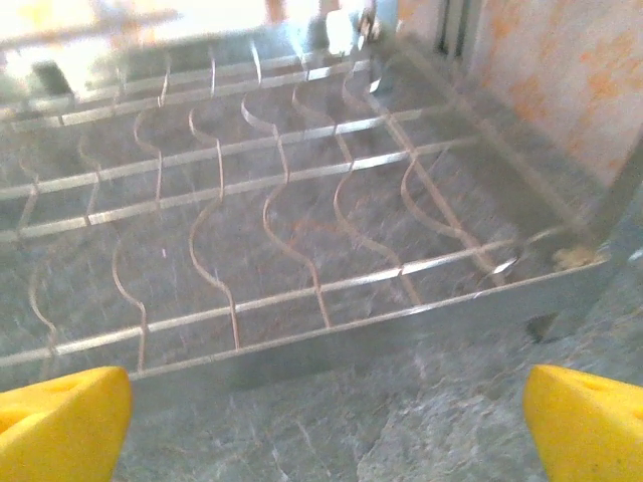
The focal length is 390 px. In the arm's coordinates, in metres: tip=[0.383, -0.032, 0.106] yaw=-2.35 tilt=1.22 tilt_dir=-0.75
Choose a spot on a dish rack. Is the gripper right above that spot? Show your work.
Dish rack: at (301, 340)
Going straight down, the gripper lands at: (347, 478)
Gap right in the image ≈ -0.010 m
Gap up in the image ≈ 0.023 m
Image right, in the arm's axes = (cos(yaw), sin(yaw)) = (cos(-2.35), sin(-2.35)) = (-0.703, -0.711)
Image up, in the arm's axes = (-sin(yaw), cos(yaw)) = (0.711, -0.703)
Move = gap right × image right + gap up × image up = -0.010 × (-0.703, -0.711) + 0.023 × (0.711, -0.703) = (0.023, -0.009) m
New position = tip + move = (0.383, -0.032) + (0.023, -0.009) = (0.406, -0.041) m
Distance to move = √(0.023² + (-0.009)²) = 0.025 m
Lined up (within 0.02 m)? 0.025 ≥ 0.02, so no
